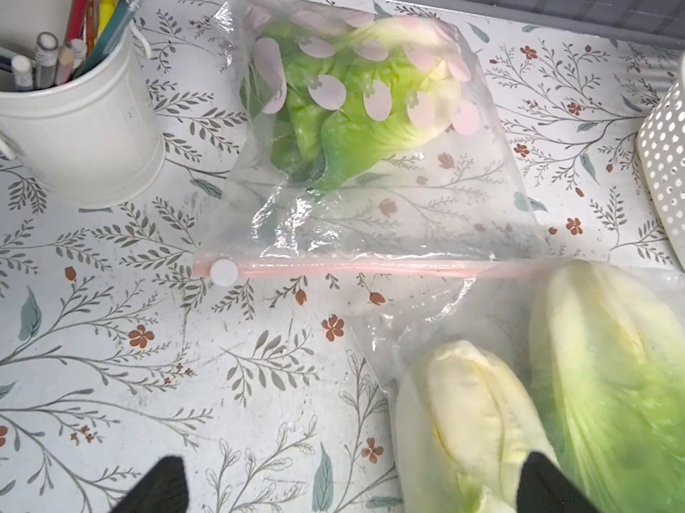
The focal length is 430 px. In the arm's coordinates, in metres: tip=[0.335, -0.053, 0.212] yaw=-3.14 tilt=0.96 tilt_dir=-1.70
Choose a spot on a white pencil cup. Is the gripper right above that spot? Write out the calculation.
White pencil cup: at (79, 130)
Where the gripper would land: (294, 473)
Error right in the picture ≈ -0.136 m
Error up in the picture ≈ 0.161 m
Picture right, in the arm's axes = (cos(yaw), sin(yaw)) = (cos(-3.14), sin(-3.14)) = (-1.000, -0.002)
Picture up, in the arm's axes = (-sin(yaw), cos(yaw)) = (0.002, -1.000)
Move = error right · picture right + error up · picture up = -0.136 · (-1.000, -0.002) + 0.161 · (0.002, -1.000) = (0.136, -0.161) m
New position = tip + move = (0.335, -0.053) + (0.136, -0.161) = (0.471, -0.214) m
Distance to move = √(0.136² + (-0.161)²) = 0.211 m
Lined up (within 0.02 m)? 0.211 ≥ 0.02, so no
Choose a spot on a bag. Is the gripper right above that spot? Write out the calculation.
Bag: at (417, 212)
Where the gripper would land: (294, 473)
Error right in the picture ≈ 0.091 m
Error up in the picture ≈ 0.179 m
Picture right, in the arm's axes = (cos(yaw), sin(yaw)) = (cos(-3.14), sin(-3.14)) = (-1.000, -0.002)
Picture up, in the arm's axes = (-sin(yaw), cos(yaw)) = (0.002, -1.000)
Move = error right · picture right + error up · picture up = 0.091 · (-1.000, -0.002) + 0.179 · (0.002, -1.000) = (-0.091, -0.179) m
New position = tip + move = (0.335, -0.053) + (-0.091, -0.179) = (0.244, -0.232) m
Distance to move = √((-0.091)² + (-0.179)²) = 0.201 m
Lined up (within 0.02 m)? 0.201 ≥ 0.02, so no
